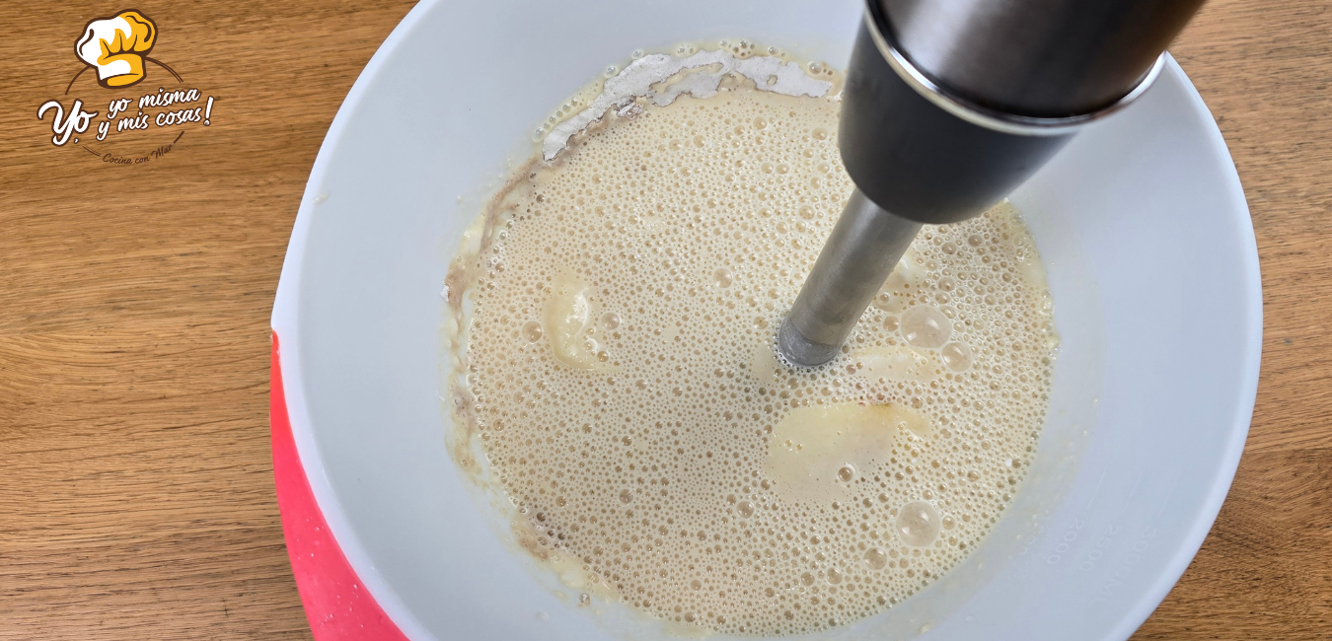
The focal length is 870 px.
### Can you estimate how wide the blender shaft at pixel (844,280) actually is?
1.1 inches

